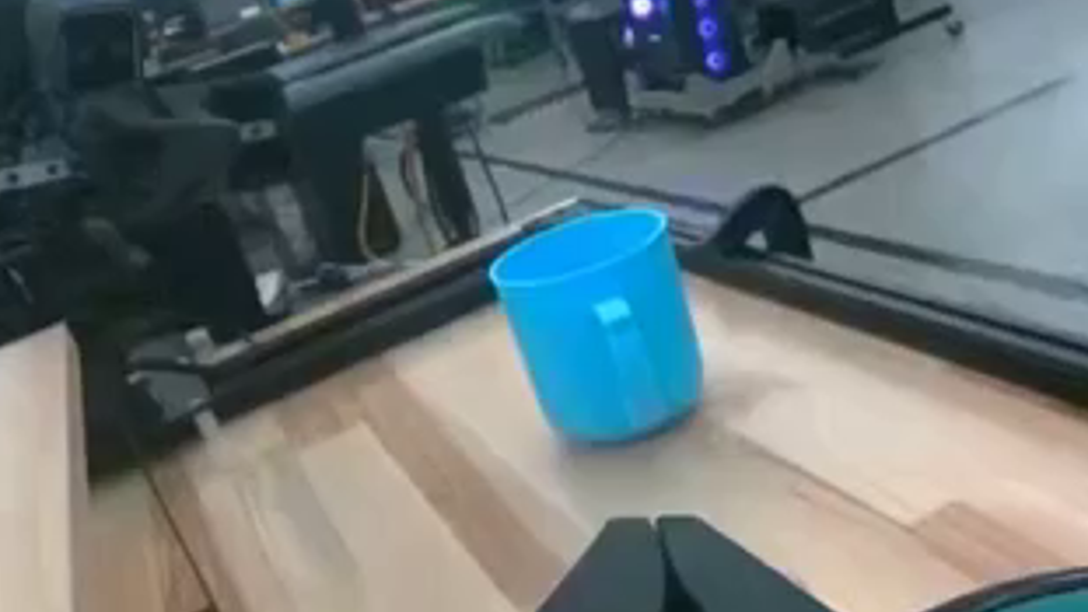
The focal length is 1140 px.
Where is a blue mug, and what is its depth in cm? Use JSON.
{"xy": [585, 281], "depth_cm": 48.8}
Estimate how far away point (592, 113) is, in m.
5.64
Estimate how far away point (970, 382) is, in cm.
48.0
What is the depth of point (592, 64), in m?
5.29
